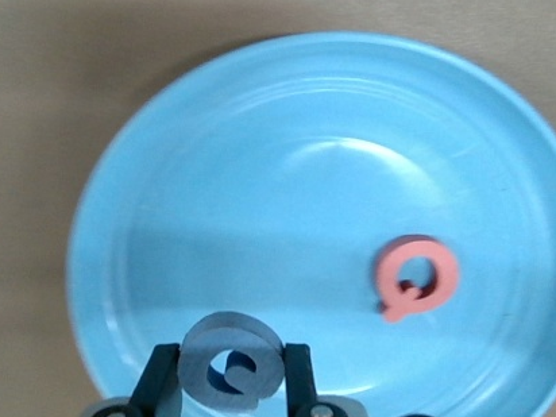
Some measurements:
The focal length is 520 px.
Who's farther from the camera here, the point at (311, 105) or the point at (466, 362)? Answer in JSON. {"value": "point at (466, 362)"}
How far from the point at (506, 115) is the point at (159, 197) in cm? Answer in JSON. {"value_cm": 12.8}
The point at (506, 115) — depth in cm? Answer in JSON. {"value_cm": 17.9}
